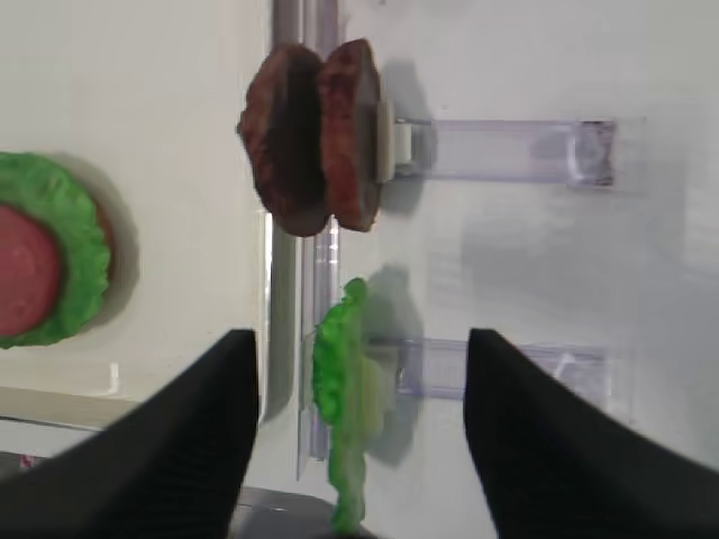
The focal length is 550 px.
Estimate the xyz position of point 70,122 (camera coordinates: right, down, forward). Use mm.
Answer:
(-181, -80, 342)

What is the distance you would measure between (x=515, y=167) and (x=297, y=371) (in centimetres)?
17.2

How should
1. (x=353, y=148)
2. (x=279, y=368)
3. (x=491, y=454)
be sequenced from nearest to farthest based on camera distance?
(x=491, y=454), (x=353, y=148), (x=279, y=368)

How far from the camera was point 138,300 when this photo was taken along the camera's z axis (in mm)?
345

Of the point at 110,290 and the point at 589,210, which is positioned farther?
the point at 110,290

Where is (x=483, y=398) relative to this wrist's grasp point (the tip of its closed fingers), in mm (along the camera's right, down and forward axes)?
(24, 3, -16)

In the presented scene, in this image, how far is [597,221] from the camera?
0.295 m

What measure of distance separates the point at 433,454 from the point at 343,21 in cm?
25.3

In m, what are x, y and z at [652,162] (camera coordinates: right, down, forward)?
(0.150, -0.047, 0.287)

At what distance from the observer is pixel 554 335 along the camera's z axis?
0.305m

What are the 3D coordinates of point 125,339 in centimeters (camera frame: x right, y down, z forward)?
(-15.0, 5.5, 34.9)

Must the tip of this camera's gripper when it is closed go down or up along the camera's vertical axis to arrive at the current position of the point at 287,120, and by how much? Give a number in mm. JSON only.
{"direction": "up", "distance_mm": 82}

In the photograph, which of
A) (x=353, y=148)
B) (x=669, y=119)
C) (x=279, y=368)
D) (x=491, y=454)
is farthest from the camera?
(x=279, y=368)

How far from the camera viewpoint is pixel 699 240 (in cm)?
28.7

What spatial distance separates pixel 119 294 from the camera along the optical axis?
0.347 m

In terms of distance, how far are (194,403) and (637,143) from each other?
27.5 cm

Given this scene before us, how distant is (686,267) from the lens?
28.9 centimetres

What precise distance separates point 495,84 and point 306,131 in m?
0.114

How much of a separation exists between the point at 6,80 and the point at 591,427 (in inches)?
15.49

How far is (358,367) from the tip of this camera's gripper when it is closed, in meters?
0.139

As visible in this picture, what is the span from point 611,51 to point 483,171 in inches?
3.43

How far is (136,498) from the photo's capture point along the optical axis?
0.198 ft

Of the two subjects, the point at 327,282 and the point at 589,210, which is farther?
the point at 327,282

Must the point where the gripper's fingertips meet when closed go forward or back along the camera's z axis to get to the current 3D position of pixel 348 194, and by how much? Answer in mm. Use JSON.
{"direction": "forward", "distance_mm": 104}

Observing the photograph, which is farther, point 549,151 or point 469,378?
point 549,151

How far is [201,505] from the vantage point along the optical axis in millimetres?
84

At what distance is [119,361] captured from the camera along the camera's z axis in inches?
13.80
